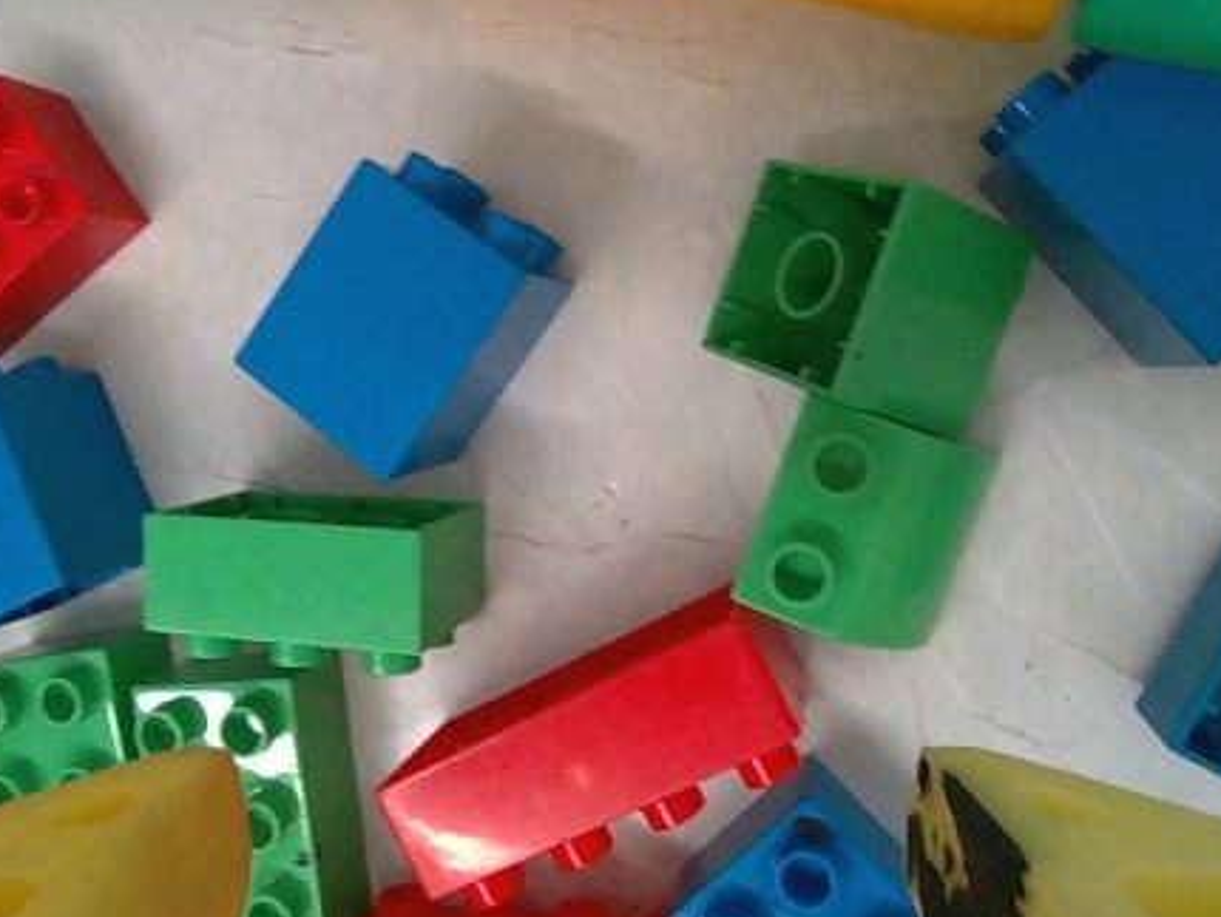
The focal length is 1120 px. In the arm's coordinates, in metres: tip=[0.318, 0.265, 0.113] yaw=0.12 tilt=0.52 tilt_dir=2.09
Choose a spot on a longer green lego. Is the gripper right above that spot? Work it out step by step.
Longer green lego: at (870, 290)
Where the gripper would land: (677, 639)
Gap right in the picture ~ 0.028 m
Gap up in the picture ~ 0.049 m
Picture right, in the arm's axes = (cos(yaw), sin(yaw)) = (cos(0.12), sin(0.12)) = (0.993, 0.120)
Picture up, in the arm's axes = (-sin(yaw), cos(yaw)) = (-0.120, 0.993)
Move = gap right * picture right + gap up * picture up = 0.028 * (0.993, 0.120) + 0.049 * (-0.120, 0.993) = (0.022, 0.052) m
Target = tip + move = (0.318, 0.265) + (0.022, 0.052) = (0.340, 0.317) m
Distance to move = sqrt(0.022**2 + 0.052**2) = 0.056 m
Lined up (within 0.02 m)? 0.056 >= 0.02, so no
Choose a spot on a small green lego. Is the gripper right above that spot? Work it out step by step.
Small green lego: at (875, 498)
Where the gripper would land: (677, 639)
Gap right in the picture ~ 0.028 m
Gap up in the picture ~ 0.021 m
Picture right, in the arm's axes = (cos(yaw), sin(yaw)) = (cos(0.12), sin(0.12)) = (0.993, 0.120)
Picture up, in the arm's axes = (-sin(yaw), cos(yaw)) = (-0.120, 0.993)
Move = gap right * picture right + gap up * picture up = 0.028 * (0.993, 0.120) + 0.021 * (-0.120, 0.993) = (0.025, 0.024) m
Target = tip + move = (0.318, 0.265) + (0.025, 0.024) = (0.343, 0.289) m
Distance to move = sqrt(0.025**2 + 0.024**2) = 0.035 m
Lined up (within 0.02 m)? 0.035 >= 0.02, so no
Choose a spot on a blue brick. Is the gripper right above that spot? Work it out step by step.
Blue brick: at (7, 498)
Where the gripper would land: (677, 639)
Gap right in the picture ~ -0.111 m
Gap up in the picture ~ 0.020 m
Picture right, in the arm's axes = (cos(yaw), sin(yaw)) = (cos(0.12), sin(0.12)) = (0.993, 0.120)
Picture up, in the arm's axes = (-sin(yaw), cos(yaw)) = (-0.120, 0.993)
Move = gap right * picture right + gap up * picture up = -0.111 * (0.993, 0.120) + 0.020 * (-0.120, 0.993) = (-0.113, 0.007) m
Target = tip + move = (0.318, 0.265) + (-0.113, 0.007) = (0.205, 0.272) m
Distance to move = sqrt((-0.113)**2 + 0.007**2) = 0.113 m
Lined up (within 0.02 m)? 0.113 >= 0.02, so no
